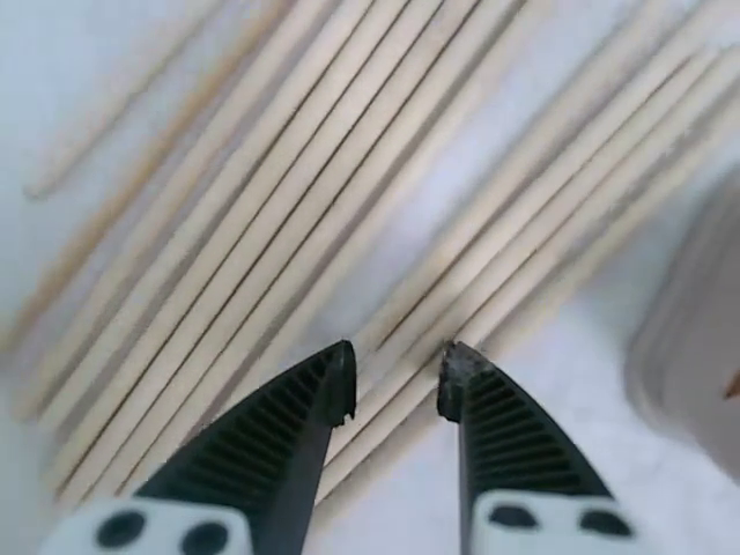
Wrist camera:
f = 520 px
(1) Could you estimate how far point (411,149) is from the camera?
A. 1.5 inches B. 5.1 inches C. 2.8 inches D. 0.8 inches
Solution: B
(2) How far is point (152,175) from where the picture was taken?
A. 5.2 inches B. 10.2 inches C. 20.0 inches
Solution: A
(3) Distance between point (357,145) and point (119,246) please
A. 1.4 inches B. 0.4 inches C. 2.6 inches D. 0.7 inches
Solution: C
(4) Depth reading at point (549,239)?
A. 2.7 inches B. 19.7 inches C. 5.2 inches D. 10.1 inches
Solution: C
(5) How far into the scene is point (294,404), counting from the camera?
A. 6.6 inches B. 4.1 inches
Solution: B
